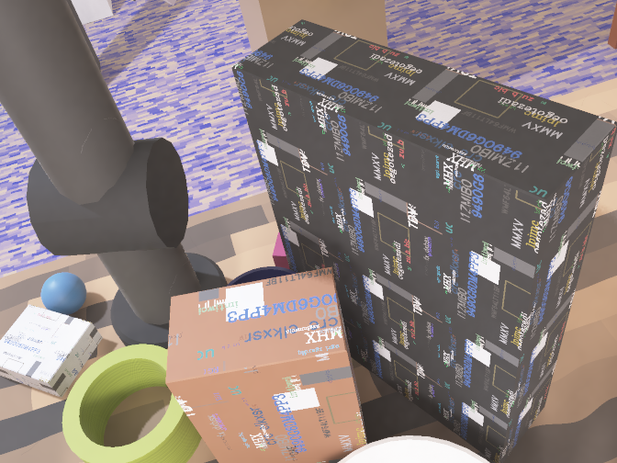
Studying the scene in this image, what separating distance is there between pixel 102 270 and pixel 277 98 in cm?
38.2

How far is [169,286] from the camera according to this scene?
0.509m

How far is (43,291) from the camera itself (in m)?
0.584

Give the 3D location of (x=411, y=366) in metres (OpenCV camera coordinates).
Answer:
(0.075, 0.098, 0.443)

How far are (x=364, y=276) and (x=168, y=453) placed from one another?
20.7 cm

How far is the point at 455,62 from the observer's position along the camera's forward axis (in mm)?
1932

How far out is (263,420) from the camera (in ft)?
1.242

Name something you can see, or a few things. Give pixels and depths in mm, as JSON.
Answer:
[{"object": "box", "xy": [267, 370], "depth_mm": 337}, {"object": "ball", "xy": [63, 293], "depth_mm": 580}]

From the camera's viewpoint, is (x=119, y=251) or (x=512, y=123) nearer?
(x=512, y=123)

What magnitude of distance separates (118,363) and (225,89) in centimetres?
166.1

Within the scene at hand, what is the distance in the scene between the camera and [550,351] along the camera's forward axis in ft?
1.271

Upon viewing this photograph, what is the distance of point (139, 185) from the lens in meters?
0.419

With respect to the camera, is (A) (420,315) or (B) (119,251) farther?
(B) (119,251)

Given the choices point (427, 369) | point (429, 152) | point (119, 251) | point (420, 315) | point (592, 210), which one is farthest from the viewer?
point (119, 251)

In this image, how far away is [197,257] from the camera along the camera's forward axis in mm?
585

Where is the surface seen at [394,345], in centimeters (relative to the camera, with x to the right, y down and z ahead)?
(6.3, 8.4, 44.2)

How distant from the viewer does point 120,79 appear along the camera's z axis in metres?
2.210

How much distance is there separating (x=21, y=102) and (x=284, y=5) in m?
1.154
